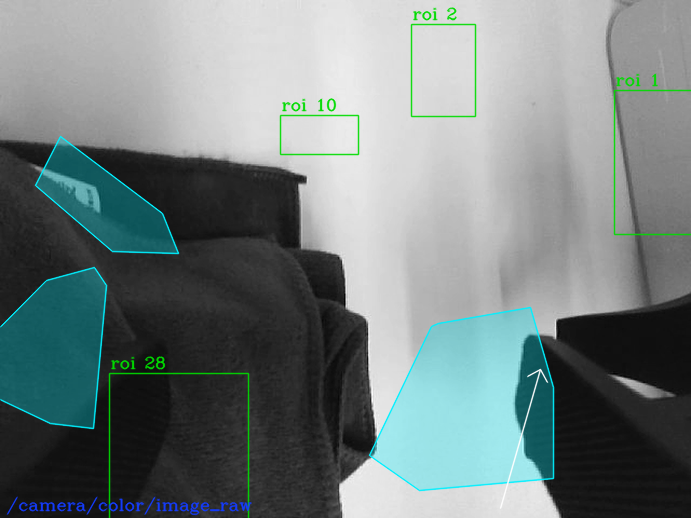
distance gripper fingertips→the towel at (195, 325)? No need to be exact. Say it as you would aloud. Sixty-three millimetres.
